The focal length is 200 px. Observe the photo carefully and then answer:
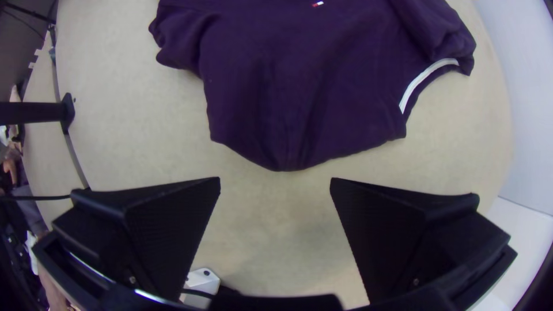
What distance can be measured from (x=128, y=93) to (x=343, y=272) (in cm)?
33.5

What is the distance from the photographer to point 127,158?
0.177 metres

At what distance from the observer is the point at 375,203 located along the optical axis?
66mm

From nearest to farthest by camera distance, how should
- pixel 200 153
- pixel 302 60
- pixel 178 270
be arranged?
pixel 178 270 < pixel 302 60 < pixel 200 153

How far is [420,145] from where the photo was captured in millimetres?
189

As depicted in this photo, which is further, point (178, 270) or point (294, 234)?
point (294, 234)

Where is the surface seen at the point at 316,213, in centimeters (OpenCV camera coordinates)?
(4.0, 8.4, 18.9)

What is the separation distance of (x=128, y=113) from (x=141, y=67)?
0.177ft

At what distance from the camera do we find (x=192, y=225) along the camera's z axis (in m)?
0.075

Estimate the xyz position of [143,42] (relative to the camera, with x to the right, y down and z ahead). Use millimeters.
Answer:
(-150, -101, 169)

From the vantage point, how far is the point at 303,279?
7.67 inches

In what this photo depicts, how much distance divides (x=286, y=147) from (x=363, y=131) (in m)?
0.075

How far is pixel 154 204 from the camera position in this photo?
0.052 meters

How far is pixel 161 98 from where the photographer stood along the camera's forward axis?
6.88 inches

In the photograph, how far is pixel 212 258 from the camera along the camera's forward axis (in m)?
0.188

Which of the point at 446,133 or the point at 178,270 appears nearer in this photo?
the point at 178,270

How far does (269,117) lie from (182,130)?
8.8cm

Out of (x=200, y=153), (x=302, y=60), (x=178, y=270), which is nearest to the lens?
(x=178, y=270)

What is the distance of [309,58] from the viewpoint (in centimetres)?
15.9

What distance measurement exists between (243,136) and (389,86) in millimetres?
151

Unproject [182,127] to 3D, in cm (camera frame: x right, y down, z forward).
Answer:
(-9.2, -0.4, 17.8)

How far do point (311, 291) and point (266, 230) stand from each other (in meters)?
0.126
